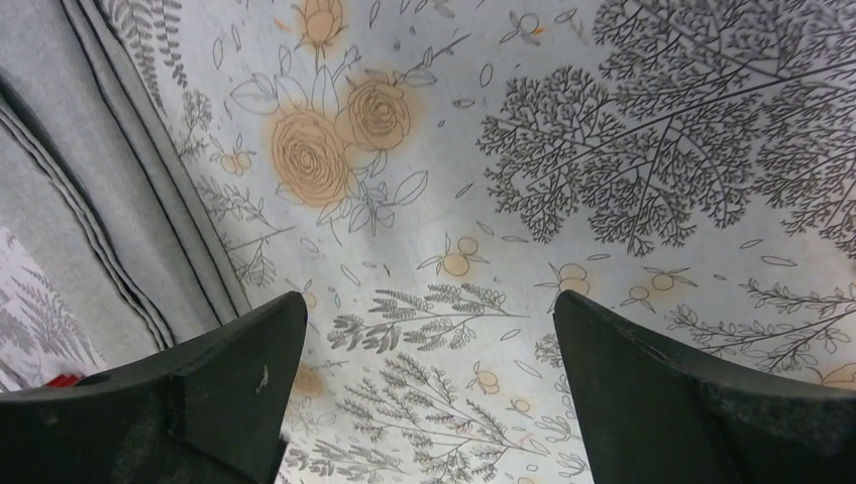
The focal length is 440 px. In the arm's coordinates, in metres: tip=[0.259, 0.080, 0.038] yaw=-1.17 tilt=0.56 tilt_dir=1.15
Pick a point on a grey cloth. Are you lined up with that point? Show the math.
Grey cloth: pixel (87, 136)
Going straight down, the gripper lands at: (465, 255)
Error right in the image ≈ -0.222 m
Error up in the image ≈ 0.031 m
Image right, in the arm's axes = (cos(yaw), sin(yaw)) = (cos(-1.17), sin(-1.17)) = (0.390, -0.921)
Image up, in the arm's axes = (-sin(yaw), cos(yaw)) = (0.921, 0.390)
Move = error right × image right + error up × image up = -0.222 × (0.390, -0.921) + 0.031 × (0.921, 0.390) = (-0.058, 0.217) m
Goal = tip + move = (0.259, 0.080) + (-0.058, 0.217) = (0.201, 0.297) m
Distance to move = √((-0.058)² + 0.217²) = 0.225 m
Lined up (within 0.02 m)? 0.225 ≥ 0.02, so no
